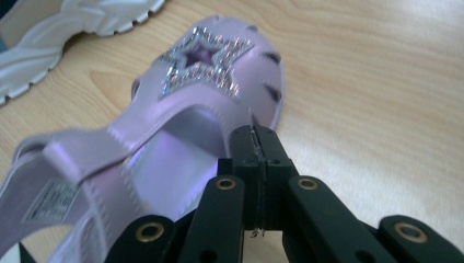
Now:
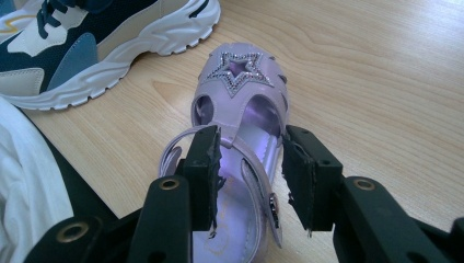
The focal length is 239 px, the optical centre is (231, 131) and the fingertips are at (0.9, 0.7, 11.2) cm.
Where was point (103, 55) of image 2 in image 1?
[13, 39]
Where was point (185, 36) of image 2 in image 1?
[128, 9]
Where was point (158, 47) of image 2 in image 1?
[94, 25]
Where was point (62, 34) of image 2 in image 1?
out of view
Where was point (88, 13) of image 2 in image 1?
out of view
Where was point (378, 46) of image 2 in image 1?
[382, 8]
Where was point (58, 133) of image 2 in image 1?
out of view
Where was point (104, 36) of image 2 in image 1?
[5, 12]
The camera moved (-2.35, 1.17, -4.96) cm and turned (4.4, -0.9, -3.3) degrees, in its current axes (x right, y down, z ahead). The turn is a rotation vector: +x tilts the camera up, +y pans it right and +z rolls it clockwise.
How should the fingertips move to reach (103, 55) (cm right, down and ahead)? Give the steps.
Same point in image 1: (13, 39)
Lens distortion: small
Corrected for the turn = (13, 39) rotated by (-4.4, 0.9, 3.3) degrees = (30, 49)
Disparity in x = 30 − 103 = -73 px
Pixels from centre = 30 − 231 = -201 px
Depth = (focal length × move right − pixels from centre × move ahead) / disparity = (239 × (-2.35) − (-201) × (-4.96)) / (-73) = (-561.65 − 996.96) / (-73) = -1558.61 / (-73) = 21.4 cm
Right of the camera = (x − centre x) × depth / focal length = (103 − 231) × 21.4 / 239 = -11.5 cm
Down from the camera = (y − centre y) × depth / focal length = (55 − 131) × 21.4 / 239 = -6.8 cm
Offset = (right, down, depth) − fingertips = (-11.5, -6.8, 21.4) − (0.9, 0.7, 11.2) = (-12.4, -7.5, 10.2) cm
Between the fingers? no
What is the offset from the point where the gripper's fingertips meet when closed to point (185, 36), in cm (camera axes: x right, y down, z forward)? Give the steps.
Same point in image 1: (128, 9)
Lens distortion: small
Corrected for the turn = (128, 9) rotated by (-4.4, 0.9, 3.3) degrees = (142, 27)
Disparity in x = 142 − 185 = -43 px
Pixels from centre = 142 − 231 = -89 px
Depth = (focal length × move right − pixels from centre × move ahead) / disparity = (239 × (-2.35) − (-89) × (-4.96)) / (-43) = (-561.65 − 441.44) / (-43) = -1003.09 / (-43) = 23.3 cm
Right of the camera = (x − centre x) × depth / focal length = (185 − 231) × 23.3 / 239 = -4.5 cm
Down from the camera = (y − centre y) × depth / focal length = (36 − 131) × 23.3 / 239 = -9.3 cm
Offset = (right, down, depth) − fingertips = (-4.5, -9.3, 23.3) − (0.9, 0.7, 11.2) = (-5.4, -10.0, 12.1) cm
Between the fingers? no
